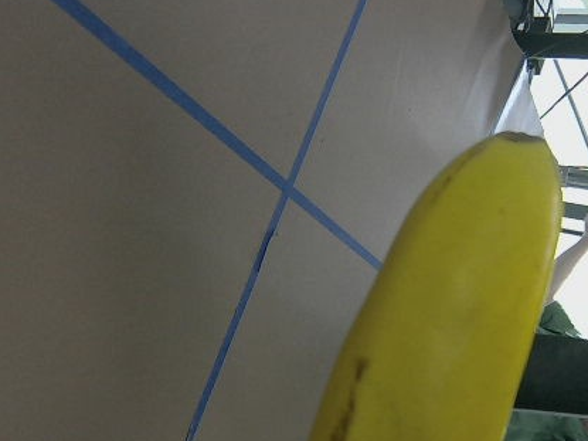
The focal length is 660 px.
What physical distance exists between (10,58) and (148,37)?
0.092 meters

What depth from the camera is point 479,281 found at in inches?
5.45

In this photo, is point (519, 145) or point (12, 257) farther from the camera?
point (12, 257)

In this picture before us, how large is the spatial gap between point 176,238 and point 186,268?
26mm

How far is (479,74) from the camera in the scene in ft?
2.769

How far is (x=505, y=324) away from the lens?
13.8 centimetres

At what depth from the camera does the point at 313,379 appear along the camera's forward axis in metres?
0.657

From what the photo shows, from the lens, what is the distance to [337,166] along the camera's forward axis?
2.020 ft

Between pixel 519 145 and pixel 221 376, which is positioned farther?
pixel 221 376

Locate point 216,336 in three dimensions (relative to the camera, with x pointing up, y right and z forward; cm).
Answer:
(-9.2, -6.1, 51.8)

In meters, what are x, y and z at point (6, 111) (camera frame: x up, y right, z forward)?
(0.056, -0.147, 0.346)

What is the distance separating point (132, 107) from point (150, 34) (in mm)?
45

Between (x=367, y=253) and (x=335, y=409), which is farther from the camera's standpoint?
(x=367, y=253)

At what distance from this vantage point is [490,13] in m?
0.834

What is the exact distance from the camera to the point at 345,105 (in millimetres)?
604

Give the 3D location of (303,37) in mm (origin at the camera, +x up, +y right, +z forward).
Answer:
(146, 8, 537)

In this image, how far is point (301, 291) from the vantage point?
606 mm

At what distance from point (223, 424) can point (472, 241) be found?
1.468 feet

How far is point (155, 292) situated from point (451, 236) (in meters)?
0.340

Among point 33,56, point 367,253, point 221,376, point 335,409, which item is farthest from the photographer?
point 367,253

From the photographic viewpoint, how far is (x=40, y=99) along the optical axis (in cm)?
36.0

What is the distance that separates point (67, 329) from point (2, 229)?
0.078m

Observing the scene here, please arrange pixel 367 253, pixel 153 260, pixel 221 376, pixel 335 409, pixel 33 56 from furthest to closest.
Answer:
pixel 367 253, pixel 221 376, pixel 153 260, pixel 33 56, pixel 335 409
